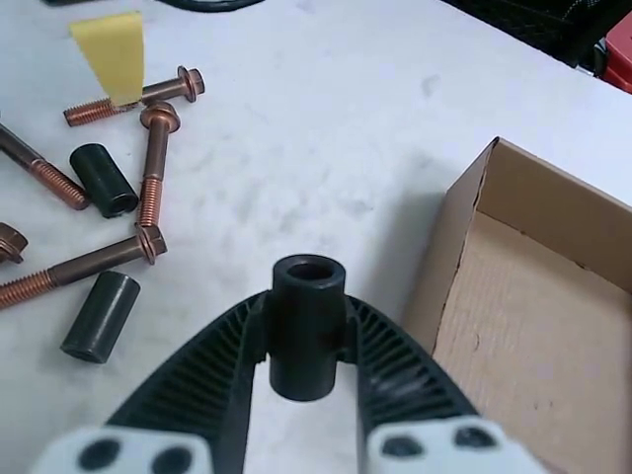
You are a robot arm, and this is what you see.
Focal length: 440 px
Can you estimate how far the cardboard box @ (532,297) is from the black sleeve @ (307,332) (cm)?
18.3 cm.

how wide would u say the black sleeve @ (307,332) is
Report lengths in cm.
2.2 cm.

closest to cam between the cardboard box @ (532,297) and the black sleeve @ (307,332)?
The black sleeve.

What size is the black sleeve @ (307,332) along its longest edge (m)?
0.040 m.

